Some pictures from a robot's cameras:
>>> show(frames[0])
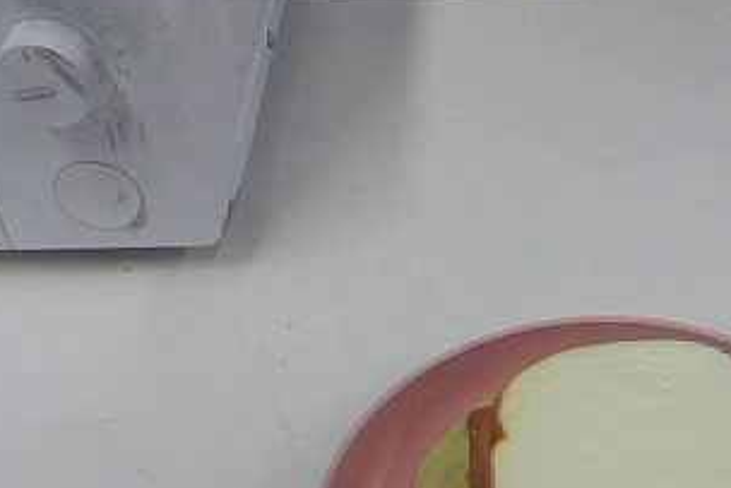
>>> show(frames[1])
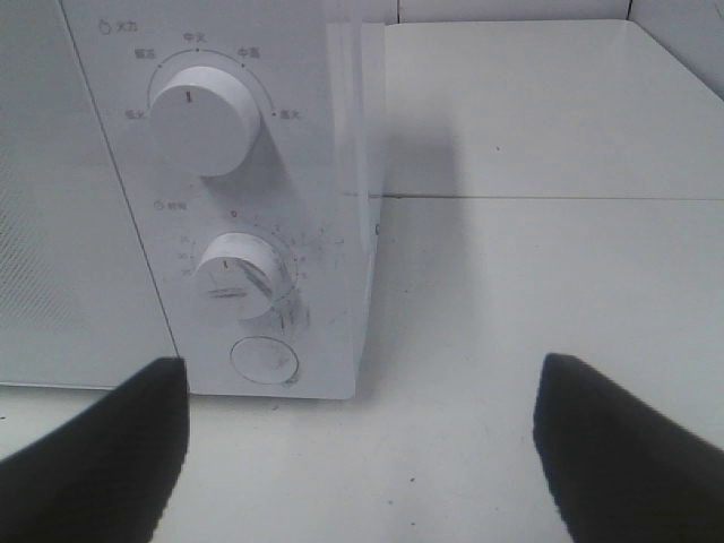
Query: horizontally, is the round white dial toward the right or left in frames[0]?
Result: left
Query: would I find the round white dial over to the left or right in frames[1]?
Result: left
